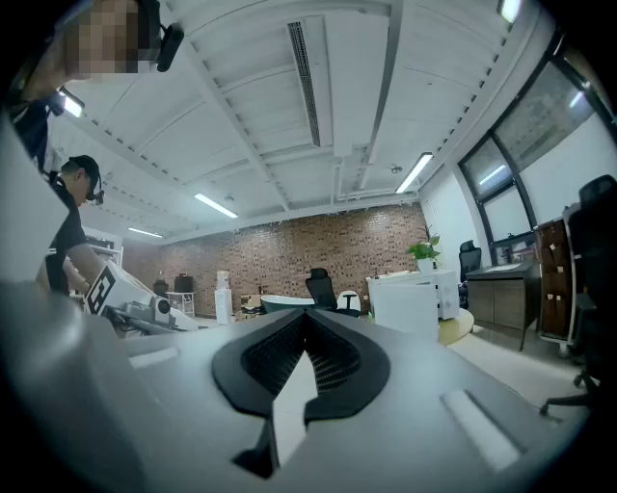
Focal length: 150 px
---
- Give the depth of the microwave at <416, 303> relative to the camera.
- 0.46 m
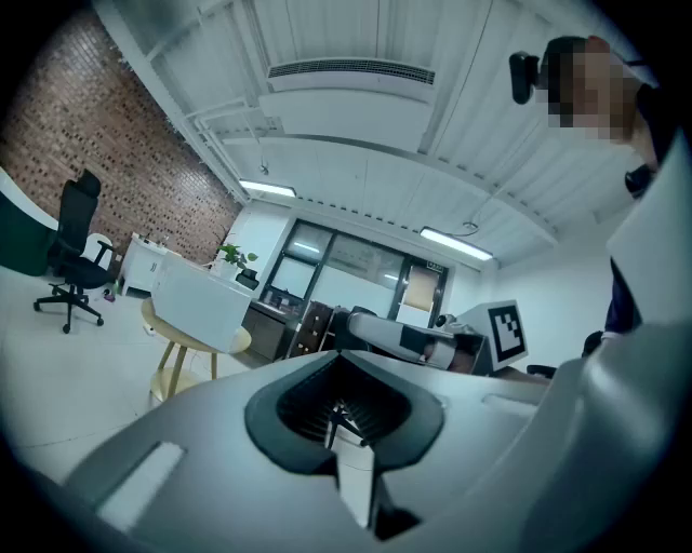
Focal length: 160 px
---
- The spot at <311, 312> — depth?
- 1.87 m
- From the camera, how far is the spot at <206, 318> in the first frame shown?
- 3.33 m
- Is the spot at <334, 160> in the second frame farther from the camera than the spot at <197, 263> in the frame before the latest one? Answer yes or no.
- no
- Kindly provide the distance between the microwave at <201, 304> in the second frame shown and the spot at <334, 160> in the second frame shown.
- 2.37 m
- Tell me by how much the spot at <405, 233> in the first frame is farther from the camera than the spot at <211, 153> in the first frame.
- 1.41 m
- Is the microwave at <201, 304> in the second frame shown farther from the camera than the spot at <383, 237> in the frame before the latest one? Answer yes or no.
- no
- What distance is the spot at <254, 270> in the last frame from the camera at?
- 3.04 m
